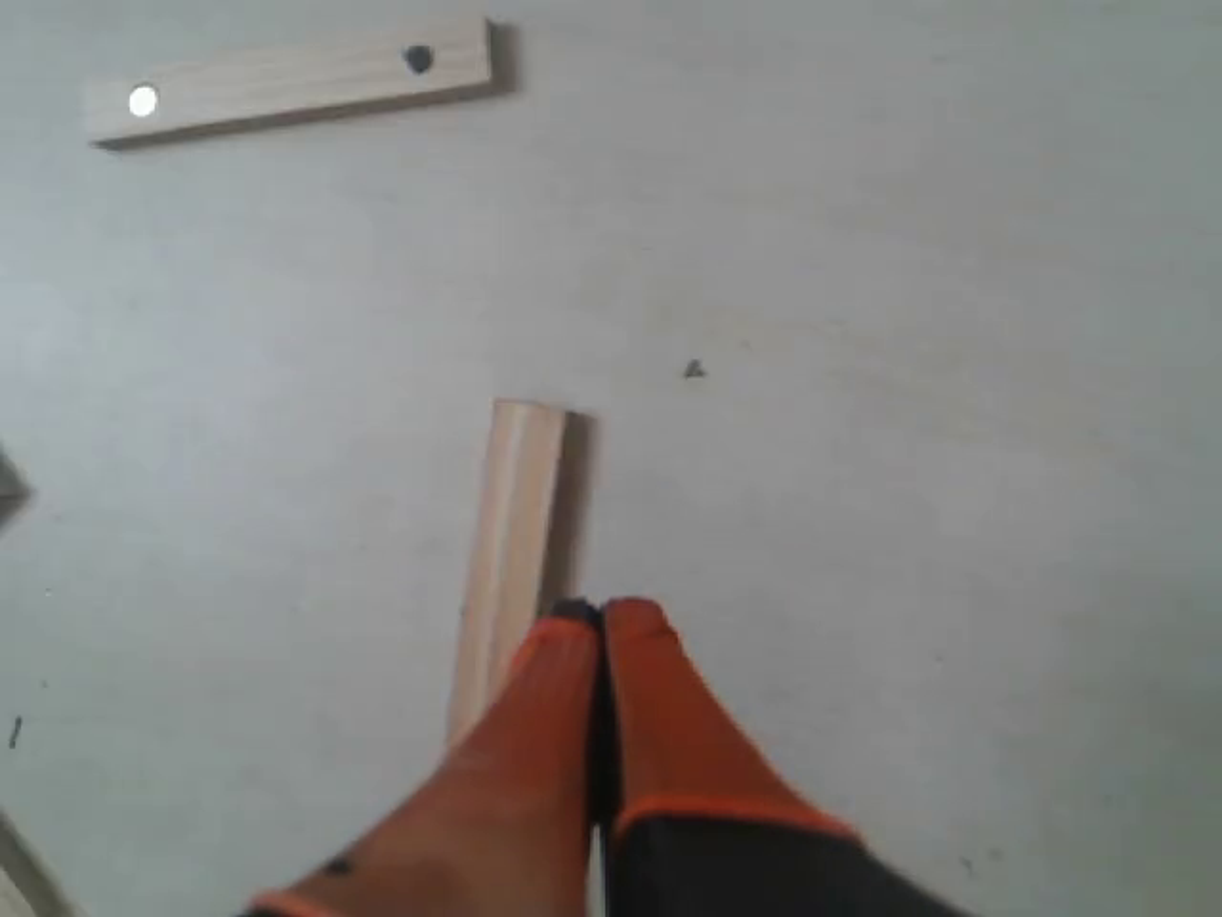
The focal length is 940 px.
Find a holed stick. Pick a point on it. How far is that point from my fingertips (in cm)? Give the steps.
Where the fingertips would meet: pixel (604, 670), depth ~ 12.0 cm
Holed stick: pixel (289, 85), depth ~ 24.0 cm
Forward = object depth - fingertip depth = 24.0 - 12.0 = 12.0 cm
Right of the fingertips ~ -8.0 cm
Down from the fingertips ~ -11.7 cm
Straight-line distance = sqrt(forward**2 + right**2 + down**2) = sqrt(12.0**2 + (-8.0)**2 + (-11.7)**2) = 18.6 cm
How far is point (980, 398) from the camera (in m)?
0.21
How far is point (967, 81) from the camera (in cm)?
21.1
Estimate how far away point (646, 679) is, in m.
0.09
